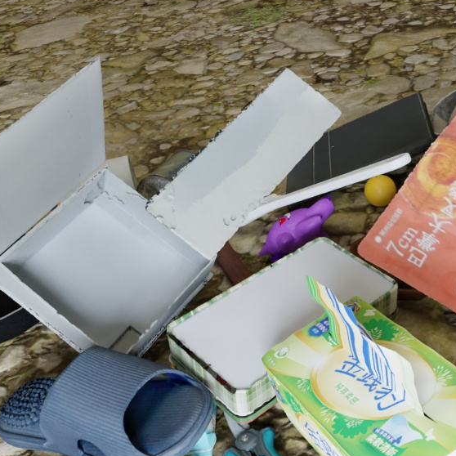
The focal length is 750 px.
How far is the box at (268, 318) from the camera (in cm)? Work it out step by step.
Opposite edges: (201, 380), (361, 258)
True size ≈ 18.9 cm
Size in the image = sqrt((361 - 201)^2 + (380 - 258)^2) = 201 px
Distance = focal length * true size / size in the image = 750 * 18.9 / 201 = 70.5 cm
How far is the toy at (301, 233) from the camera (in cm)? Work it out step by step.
Opposite edges: (261, 248), (334, 210)
True size ≈ 9.6 cm
Size in the image = sqrt((334 - 261)^2 + (248 - 210)^2) = 82 px
Distance = focal length * true size / size in the image = 750 * 9.6 / 82 = 87.8 cm
